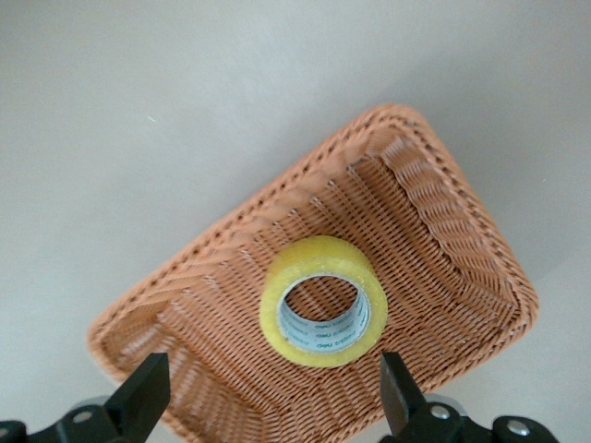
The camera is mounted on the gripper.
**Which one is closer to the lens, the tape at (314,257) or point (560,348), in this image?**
tape at (314,257)

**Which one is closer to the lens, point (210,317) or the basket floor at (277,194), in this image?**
basket floor at (277,194)

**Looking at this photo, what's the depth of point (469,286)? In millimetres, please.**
353

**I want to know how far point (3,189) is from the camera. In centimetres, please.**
33.1

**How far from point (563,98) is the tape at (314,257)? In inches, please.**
10.3

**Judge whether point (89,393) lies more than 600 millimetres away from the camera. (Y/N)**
N

